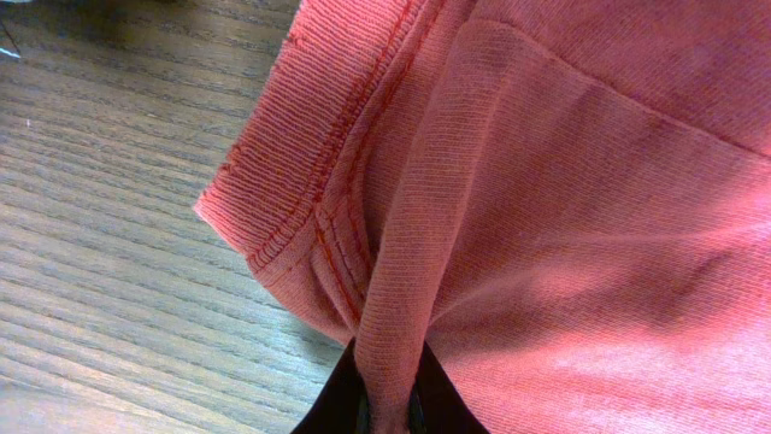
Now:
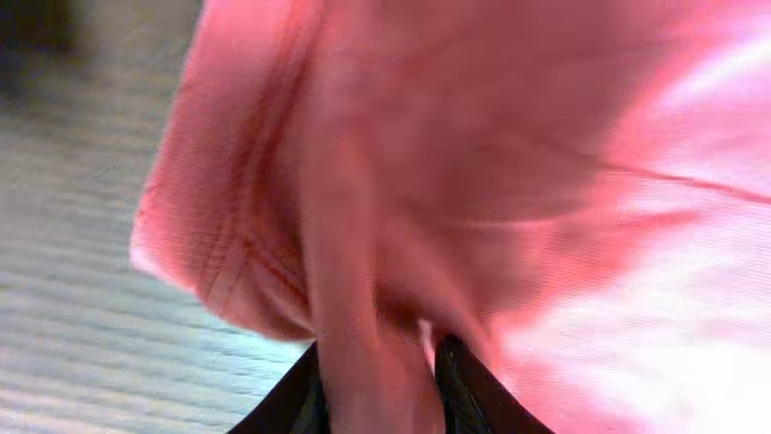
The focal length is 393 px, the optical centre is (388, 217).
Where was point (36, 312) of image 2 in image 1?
[122, 276]
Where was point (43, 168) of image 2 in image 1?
[138, 127]
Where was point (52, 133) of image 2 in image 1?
[149, 90]
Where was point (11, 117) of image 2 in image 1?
[112, 72]
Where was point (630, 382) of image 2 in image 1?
out of view
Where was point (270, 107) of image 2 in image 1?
[382, 70]
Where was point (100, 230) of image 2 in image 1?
[188, 197]
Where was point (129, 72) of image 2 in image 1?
[231, 25]
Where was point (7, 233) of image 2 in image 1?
[101, 193]
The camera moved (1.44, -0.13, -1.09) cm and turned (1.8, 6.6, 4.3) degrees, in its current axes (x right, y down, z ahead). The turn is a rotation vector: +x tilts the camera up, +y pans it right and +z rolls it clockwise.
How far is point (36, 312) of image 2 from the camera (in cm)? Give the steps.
Same point in image 1: (122, 276)
Lens distortion: small
With the camera's turn undone = (122, 276) rotated by (-1.8, -6.6, -4.3) degrees = (54, 318)
Parallax in x = 54 - 36 = 18 px
Pixels from centre = 54 - 388 = -334 px
Depth = (focal length · move right - pixels from centre · move ahead) / parallax = (393 · 1.44 - (-334) · (-1.09)) / 18 = (565.92 - 364.06) / 18 = 201.86 / 18 = 11.2 cm
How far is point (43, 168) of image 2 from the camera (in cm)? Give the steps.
Same point in image 1: (138, 127)
Lens distortion: small
With the camera's turn undone = (138, 127) rotated by (-1.8, -6.6, -4.3) degrees = (65, 155)
Parallax in x = 65 - 43 = 22 px
Pixels from centre = 65 - 388 = -323 px
Depth = (focal length · move right - pixels from centre · move ahead) / parallax = (393 · 1.44 - (-323) · (-1.09)) / 22 = (565.92 - 352.07) / 22 = 213.85 / 22 = 9.7 cm
